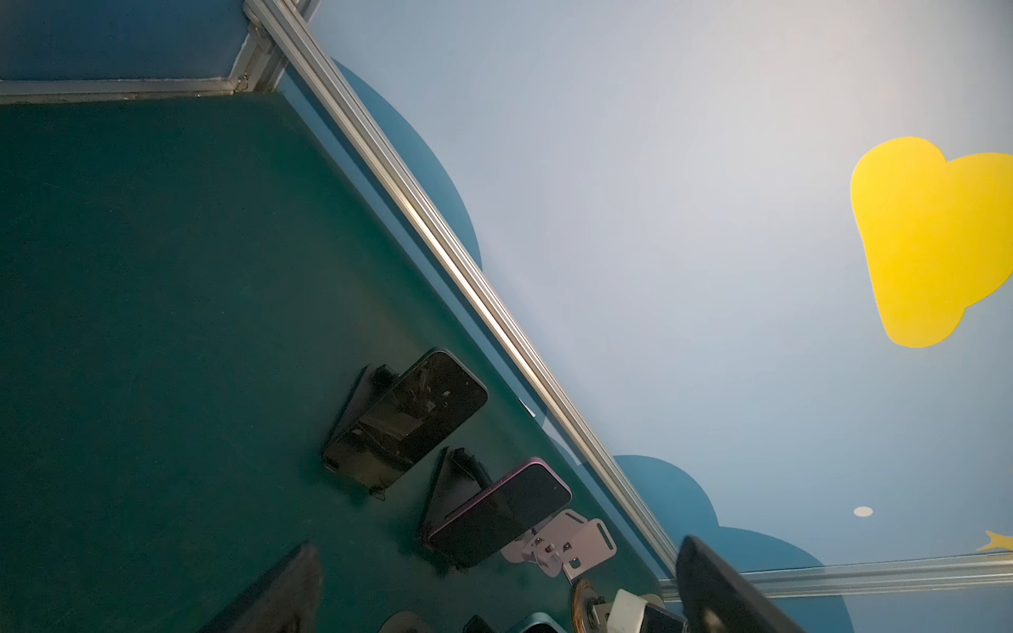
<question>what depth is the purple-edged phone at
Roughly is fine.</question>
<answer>0.36 metres</answer>
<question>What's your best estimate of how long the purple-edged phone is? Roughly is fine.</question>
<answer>0.14 metres</answer>
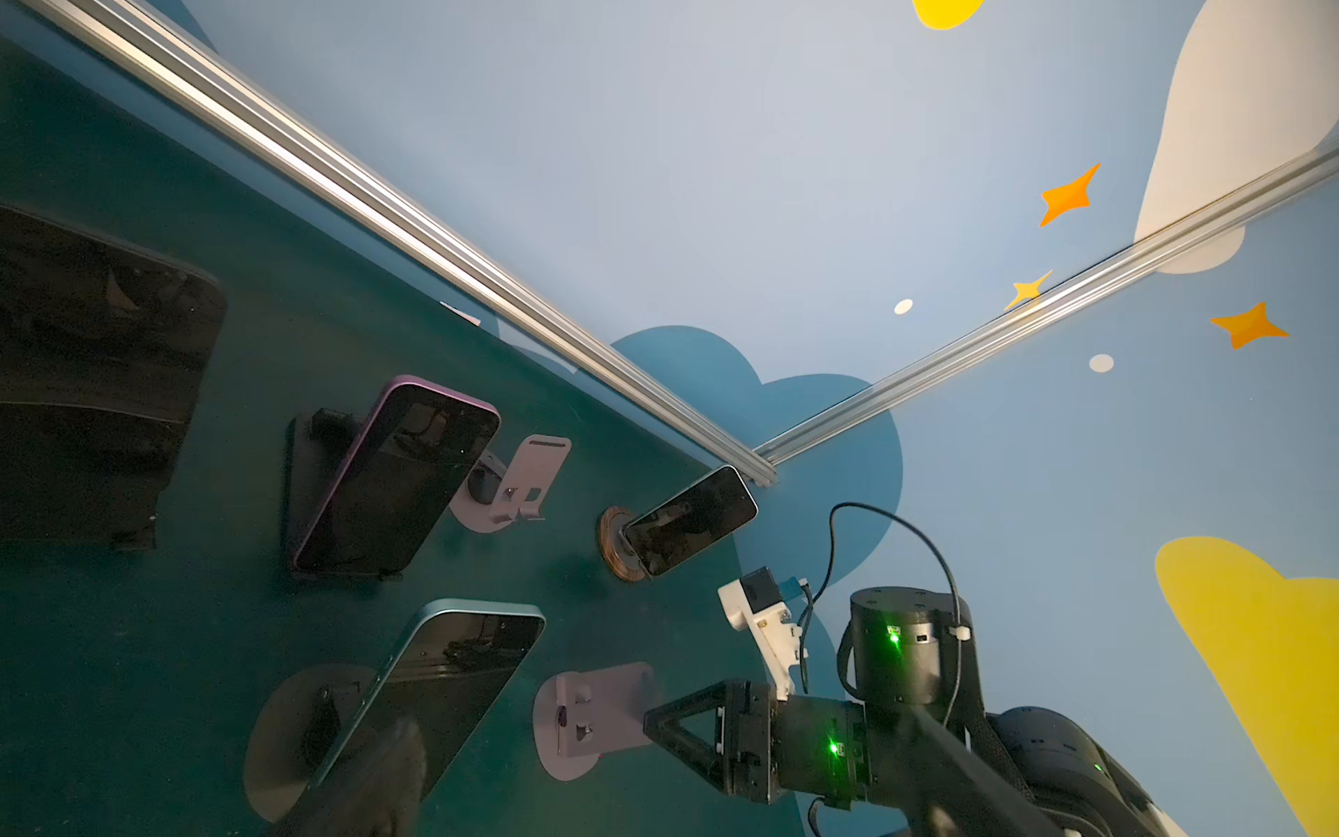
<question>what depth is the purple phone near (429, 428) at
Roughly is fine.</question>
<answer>0.27 metres</answer>
